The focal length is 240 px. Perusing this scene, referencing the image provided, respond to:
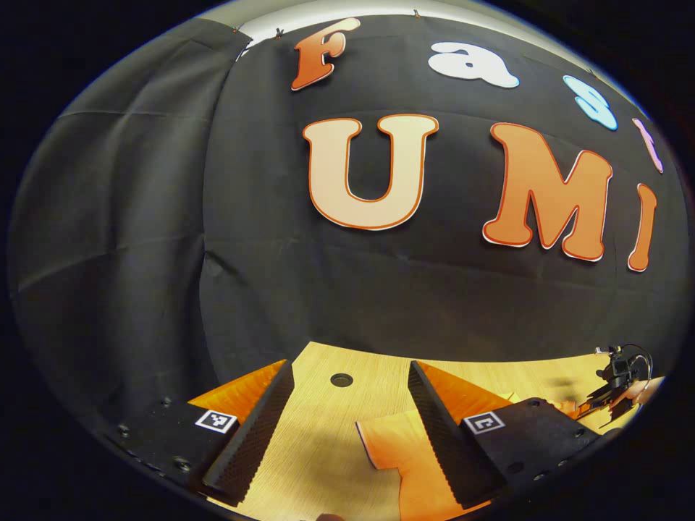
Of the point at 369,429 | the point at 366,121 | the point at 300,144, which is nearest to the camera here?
the point at 369,429

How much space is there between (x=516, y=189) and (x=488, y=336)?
1.351 ft

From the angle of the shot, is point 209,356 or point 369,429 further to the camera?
point 209,356

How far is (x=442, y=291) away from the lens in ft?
1.672

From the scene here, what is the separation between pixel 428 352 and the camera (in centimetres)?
57.4

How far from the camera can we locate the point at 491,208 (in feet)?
1.346

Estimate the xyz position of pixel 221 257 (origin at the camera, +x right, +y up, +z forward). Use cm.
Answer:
(-36.6, 1.3, 60.6)

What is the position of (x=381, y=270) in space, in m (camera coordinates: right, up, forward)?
(0.083, -0.029, 0.555)

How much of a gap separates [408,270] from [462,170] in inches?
11.37

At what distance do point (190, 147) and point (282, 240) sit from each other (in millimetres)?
439

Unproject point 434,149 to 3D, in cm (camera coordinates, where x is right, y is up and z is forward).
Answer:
(18.5, 27.3, 42.0)

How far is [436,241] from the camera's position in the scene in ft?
1.572

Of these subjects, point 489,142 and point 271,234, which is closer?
point 489,142

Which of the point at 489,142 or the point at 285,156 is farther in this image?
the point at 285,156

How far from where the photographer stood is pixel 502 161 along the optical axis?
0.371 metres

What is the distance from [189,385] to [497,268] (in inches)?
36.99

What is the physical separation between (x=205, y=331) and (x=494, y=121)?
1024 millimetres

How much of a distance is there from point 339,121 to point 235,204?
1.224 feet

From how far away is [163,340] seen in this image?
455mm

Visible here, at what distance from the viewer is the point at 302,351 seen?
62.9cm

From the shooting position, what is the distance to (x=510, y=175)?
1.206 ft

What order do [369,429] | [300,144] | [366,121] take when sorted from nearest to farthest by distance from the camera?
[369,429] < [366,121] < [300,144]

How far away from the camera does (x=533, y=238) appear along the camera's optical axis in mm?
385
